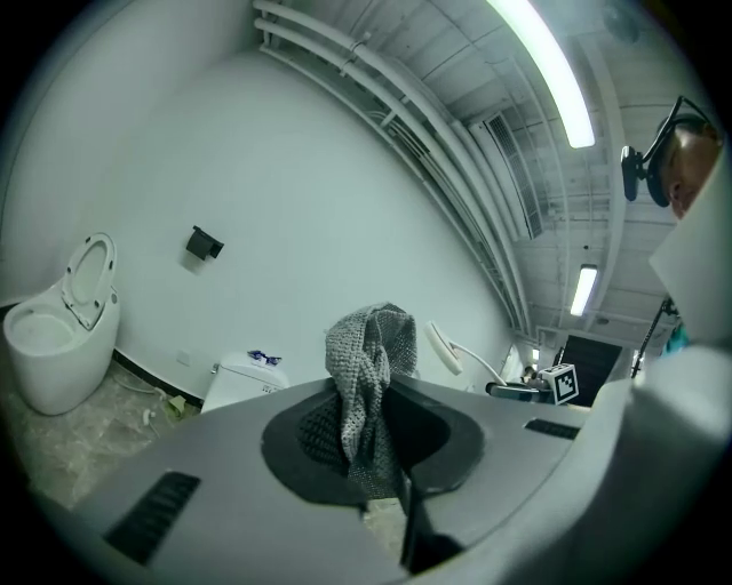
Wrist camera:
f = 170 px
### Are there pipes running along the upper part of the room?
Yes, several pipes run along the top of the wall near the ceiling.

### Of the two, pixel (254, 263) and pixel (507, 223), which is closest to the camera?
pixel (254, 263)

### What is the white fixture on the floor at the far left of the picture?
A toilet

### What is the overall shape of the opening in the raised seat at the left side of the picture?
Oval

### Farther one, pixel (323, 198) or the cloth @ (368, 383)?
pixel (323, 198)

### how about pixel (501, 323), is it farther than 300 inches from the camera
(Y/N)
N.

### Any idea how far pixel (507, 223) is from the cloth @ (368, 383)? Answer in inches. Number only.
82

